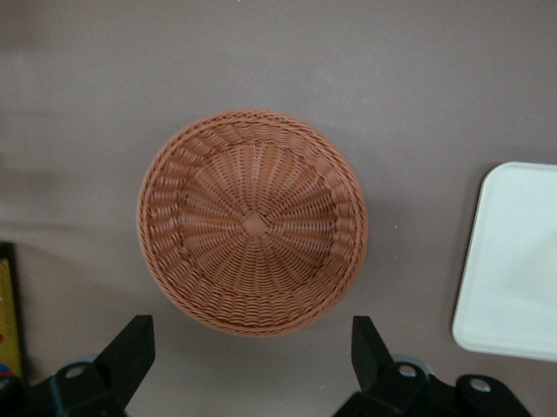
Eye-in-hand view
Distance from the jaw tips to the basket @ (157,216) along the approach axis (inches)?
11.4
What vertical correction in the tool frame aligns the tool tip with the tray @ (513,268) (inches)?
down by 2.8
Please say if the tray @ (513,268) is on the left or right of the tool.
right
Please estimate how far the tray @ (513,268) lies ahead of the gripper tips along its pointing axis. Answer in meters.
0.281
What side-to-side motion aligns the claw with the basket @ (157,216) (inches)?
left by 5.9
